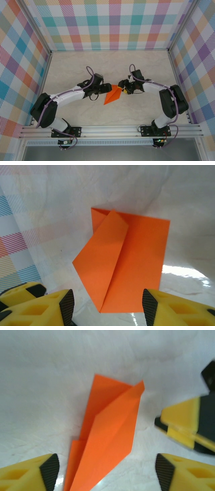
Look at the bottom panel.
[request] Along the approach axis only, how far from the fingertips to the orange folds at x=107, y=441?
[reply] The orange folds at x=107, y=441: 8.3 centimeters.
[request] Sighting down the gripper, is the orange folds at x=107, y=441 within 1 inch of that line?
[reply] No
